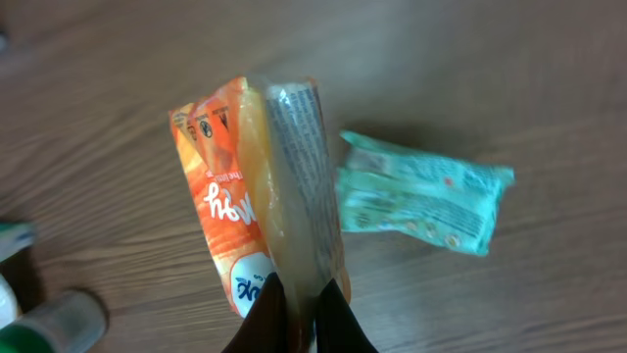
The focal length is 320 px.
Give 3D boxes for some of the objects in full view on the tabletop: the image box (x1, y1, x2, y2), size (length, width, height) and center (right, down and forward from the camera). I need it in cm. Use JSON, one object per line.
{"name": "teal snack packet", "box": [337, 131, 514, 256], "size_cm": [11.4, 7.2, 4.4], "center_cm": [7.5, 1.4, 24.1]}

